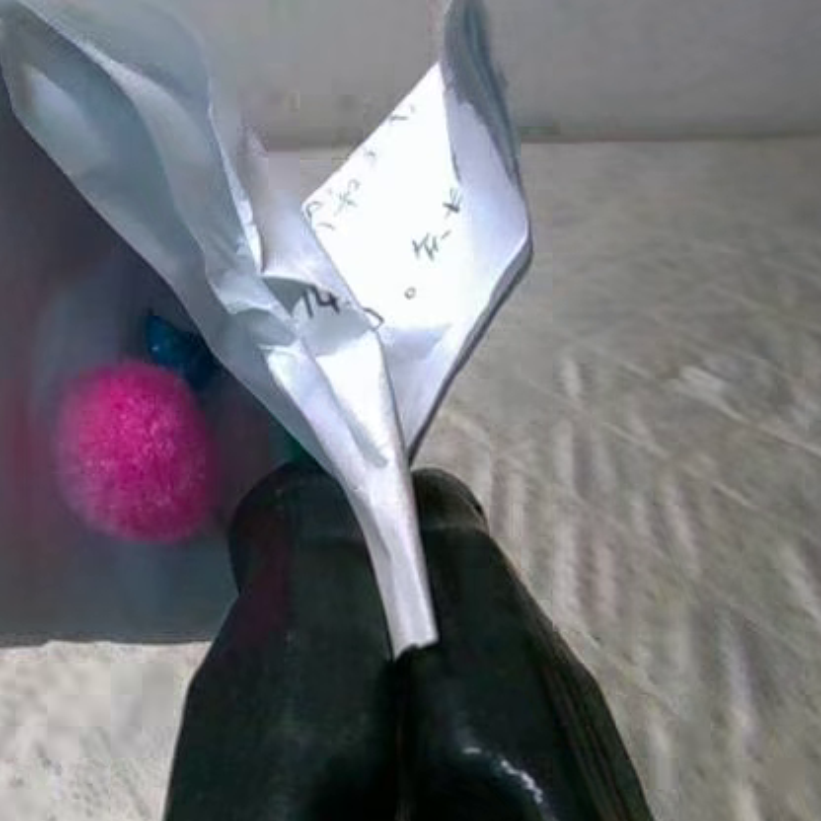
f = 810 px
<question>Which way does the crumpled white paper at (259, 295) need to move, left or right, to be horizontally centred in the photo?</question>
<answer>Right.</answer>
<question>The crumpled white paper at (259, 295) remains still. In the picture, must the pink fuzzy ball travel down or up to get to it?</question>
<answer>Up.</answer>
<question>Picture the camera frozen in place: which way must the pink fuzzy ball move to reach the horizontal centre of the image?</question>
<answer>Right.</answer>
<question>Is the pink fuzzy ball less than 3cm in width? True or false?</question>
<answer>True.</answer>
